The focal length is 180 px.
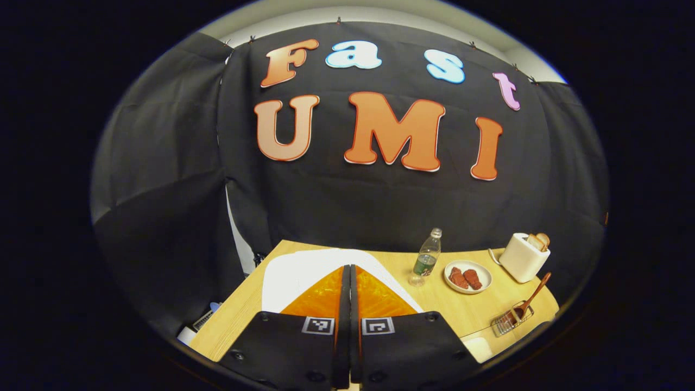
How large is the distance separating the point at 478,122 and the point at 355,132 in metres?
0.492

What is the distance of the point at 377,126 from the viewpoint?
0.546 m

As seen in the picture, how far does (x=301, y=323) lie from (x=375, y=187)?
0.590 m

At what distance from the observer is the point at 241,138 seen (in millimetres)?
685

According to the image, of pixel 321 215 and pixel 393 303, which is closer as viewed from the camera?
pixel 393 303

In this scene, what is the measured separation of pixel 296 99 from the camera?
22.33 inches

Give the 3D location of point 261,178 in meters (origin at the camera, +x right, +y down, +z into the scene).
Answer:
(-0.403, -0.101, 0.753)

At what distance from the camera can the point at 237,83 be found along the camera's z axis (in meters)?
0.568

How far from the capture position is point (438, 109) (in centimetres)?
48.3

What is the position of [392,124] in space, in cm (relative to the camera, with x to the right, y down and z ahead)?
(15.9, -28.5, 53.4)

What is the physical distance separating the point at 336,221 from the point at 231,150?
2.136 feet

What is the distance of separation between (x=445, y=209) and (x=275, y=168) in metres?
0.728

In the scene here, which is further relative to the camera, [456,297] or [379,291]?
[456,297]

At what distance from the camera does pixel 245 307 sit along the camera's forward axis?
1.046 feet

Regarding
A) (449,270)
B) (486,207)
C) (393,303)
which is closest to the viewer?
(393,303)

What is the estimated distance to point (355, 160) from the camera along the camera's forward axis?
60.3 centimetres

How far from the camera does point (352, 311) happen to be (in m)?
0.076
